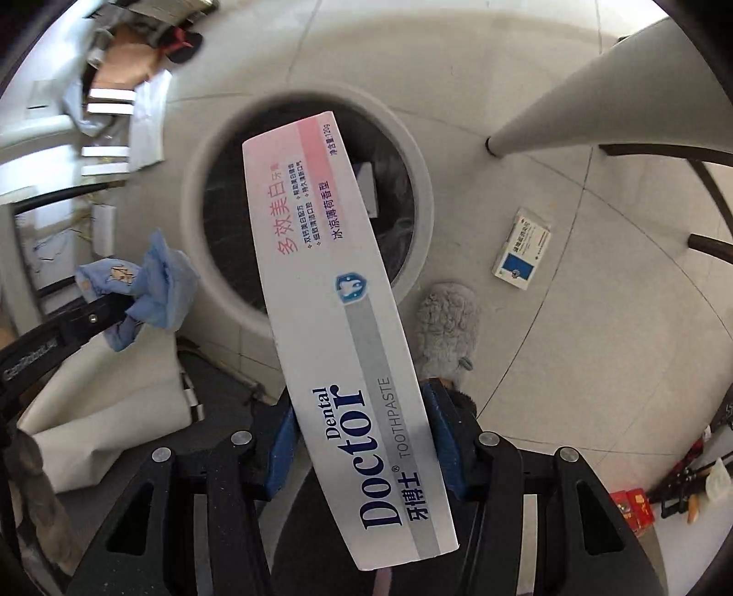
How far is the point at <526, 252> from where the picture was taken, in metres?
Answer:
0.438 metres
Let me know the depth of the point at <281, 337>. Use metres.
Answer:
0.101 metres
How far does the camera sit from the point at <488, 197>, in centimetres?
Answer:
43.0 centimetres
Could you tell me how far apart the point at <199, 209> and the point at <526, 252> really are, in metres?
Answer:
0.500 metres
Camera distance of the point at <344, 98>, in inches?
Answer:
7.3 inches
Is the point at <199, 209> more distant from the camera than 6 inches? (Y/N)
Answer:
Y
